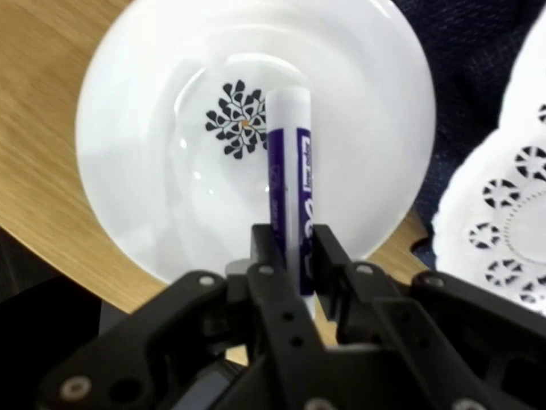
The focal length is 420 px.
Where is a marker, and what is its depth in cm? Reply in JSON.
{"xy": [290, 182], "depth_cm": 15.3}
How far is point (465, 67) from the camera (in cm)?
20.5
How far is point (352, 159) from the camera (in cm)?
20.4
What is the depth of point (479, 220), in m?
0.18
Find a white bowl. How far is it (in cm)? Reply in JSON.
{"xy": [131, 148], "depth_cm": 17.2}
